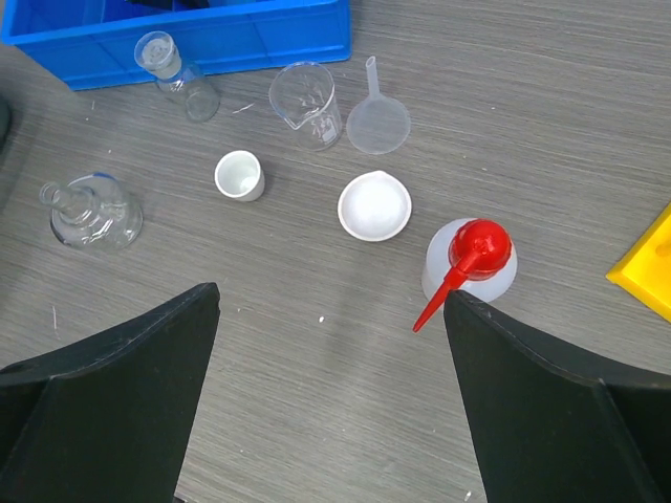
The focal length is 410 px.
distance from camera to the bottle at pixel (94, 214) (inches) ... 14.7
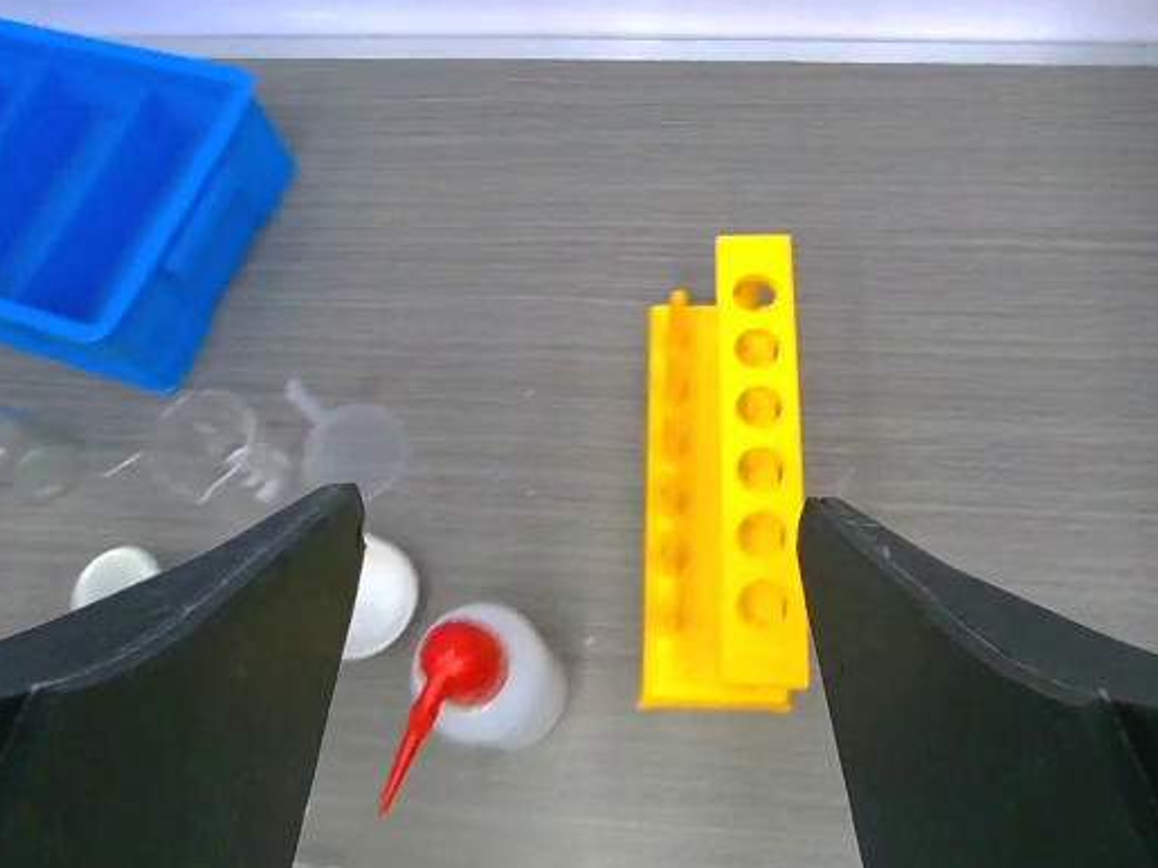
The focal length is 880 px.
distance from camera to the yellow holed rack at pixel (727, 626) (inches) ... 15.2
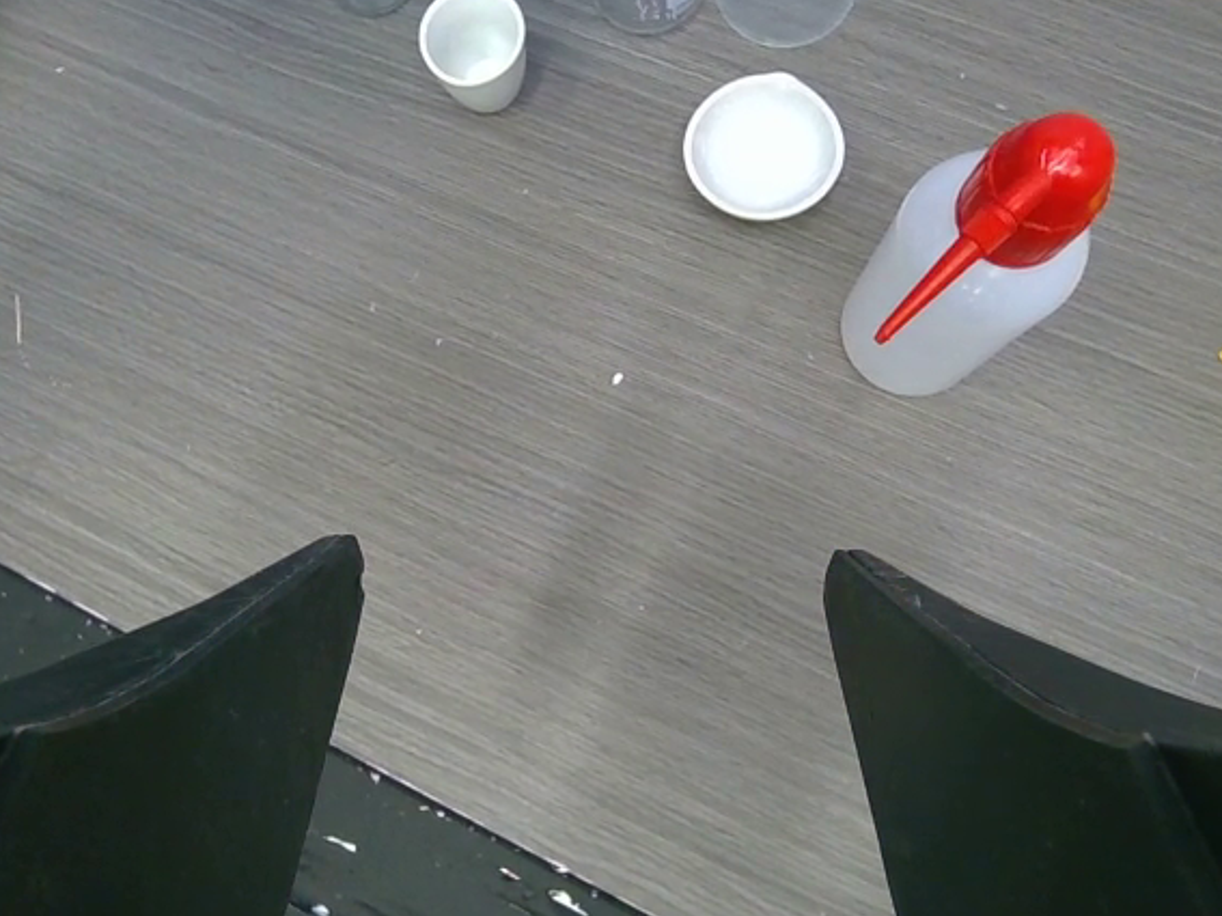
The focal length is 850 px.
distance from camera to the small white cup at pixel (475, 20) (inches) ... 14.2
